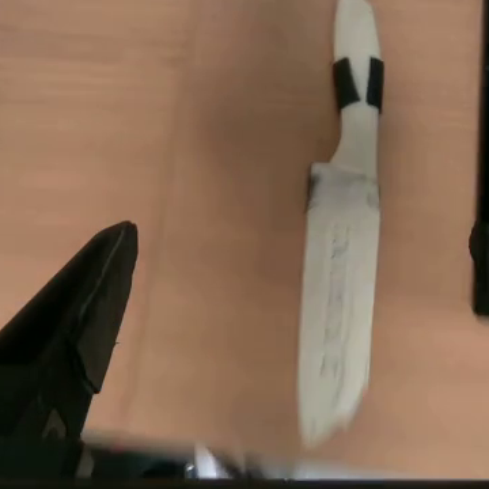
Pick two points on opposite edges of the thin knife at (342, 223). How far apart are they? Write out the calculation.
Actual span ≈ 4.3 cm
Endpoints: (307, 221), (380, 226)
Span in the image = sqrt((380 - 307)^2 + (226 - 221)^2) = 73 px
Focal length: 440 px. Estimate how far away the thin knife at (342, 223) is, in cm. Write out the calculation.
Distance = focal length * actual span / span in the image = 440 * 4.3 / 73 = 25.9 cm
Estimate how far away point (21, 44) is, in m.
0.32
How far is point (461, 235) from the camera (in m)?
0.27
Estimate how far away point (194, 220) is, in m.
0.28
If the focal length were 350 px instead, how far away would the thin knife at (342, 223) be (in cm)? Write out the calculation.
Distance = focal length * actual span / span in the image = 350 * 4.3 / 73 = 20.6 cm
